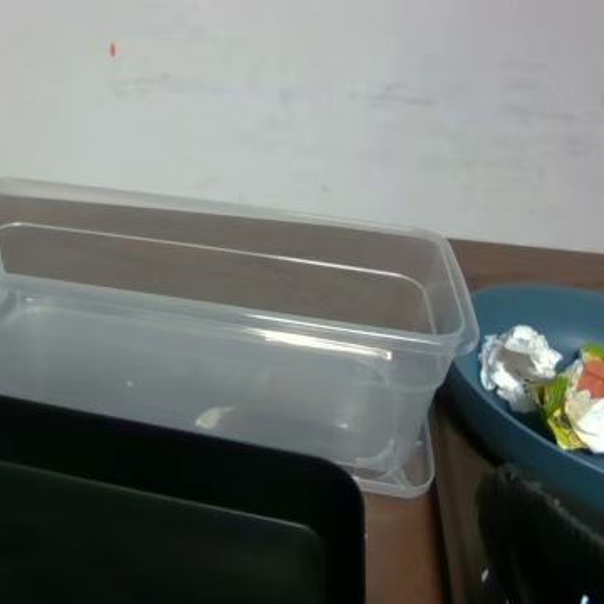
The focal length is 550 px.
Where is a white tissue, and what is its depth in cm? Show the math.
Pixel: (517, 358)
Edge pixels: (499, 394), (534, 331)
Size in pixels = √((534 − 499)² + (394 − 331)²) = 72 px
Real size ≈ 4.8 cm
Depth = focal length × real size / size in pixels = 550 × 4.8 / 72 = 36.7 cm
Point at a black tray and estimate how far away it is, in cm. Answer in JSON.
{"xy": [141, 512], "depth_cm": 28.3}
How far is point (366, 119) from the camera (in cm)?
56.2
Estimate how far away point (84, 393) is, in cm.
32.4
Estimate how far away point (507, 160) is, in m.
0.563
